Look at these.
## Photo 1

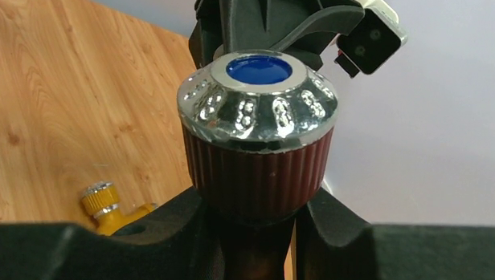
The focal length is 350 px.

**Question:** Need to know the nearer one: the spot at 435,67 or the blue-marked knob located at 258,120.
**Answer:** the blue-marked knob located at 258,120

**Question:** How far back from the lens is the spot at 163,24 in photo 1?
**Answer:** approx. 90.9 centimeters

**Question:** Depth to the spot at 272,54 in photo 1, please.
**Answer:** approx. 8.8 centimeters

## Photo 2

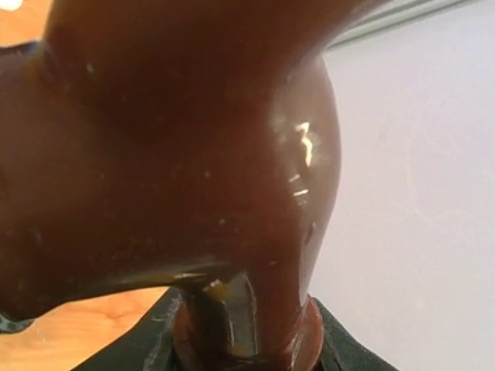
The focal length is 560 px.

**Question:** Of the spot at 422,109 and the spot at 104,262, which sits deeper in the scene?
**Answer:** the spot at 422,109

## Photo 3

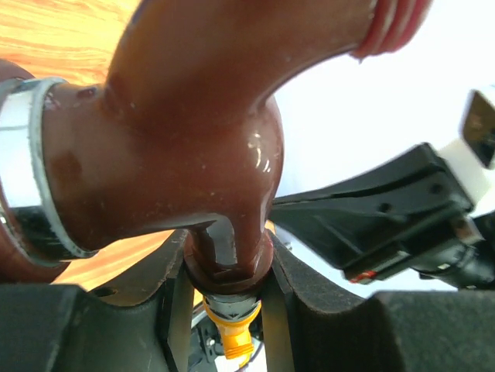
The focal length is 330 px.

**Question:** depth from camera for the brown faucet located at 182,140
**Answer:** approx. 5.9 centimeters

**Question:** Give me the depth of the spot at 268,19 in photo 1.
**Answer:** approx. 18.4 centimeters

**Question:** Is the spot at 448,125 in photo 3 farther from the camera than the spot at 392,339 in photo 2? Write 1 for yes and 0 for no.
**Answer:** 0

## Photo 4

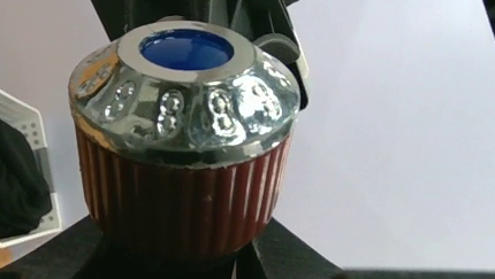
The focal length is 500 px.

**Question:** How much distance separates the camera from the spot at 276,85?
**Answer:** approx. 7.9 centimeters

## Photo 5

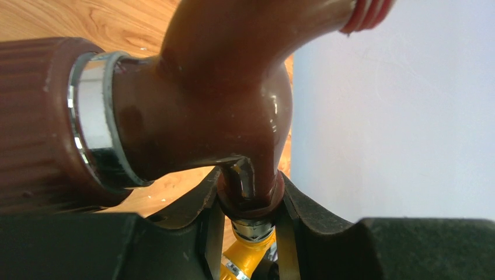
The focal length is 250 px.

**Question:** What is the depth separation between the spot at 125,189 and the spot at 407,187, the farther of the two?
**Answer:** approx. 60.2 centimeters

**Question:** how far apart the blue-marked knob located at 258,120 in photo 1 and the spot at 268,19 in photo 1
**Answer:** approx. 13.0 centimeters

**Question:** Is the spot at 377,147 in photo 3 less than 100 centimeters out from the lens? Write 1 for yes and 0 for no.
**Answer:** 1

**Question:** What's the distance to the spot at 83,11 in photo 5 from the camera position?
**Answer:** approx. 27.7 centimeters

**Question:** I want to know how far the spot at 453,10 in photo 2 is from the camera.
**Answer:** approx. 89.3 centimeters

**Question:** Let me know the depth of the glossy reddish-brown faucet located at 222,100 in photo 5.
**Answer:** approx. 6.7 centimeters

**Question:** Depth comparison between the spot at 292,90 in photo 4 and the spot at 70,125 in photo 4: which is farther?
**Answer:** the spot at 70,125 in photo 4

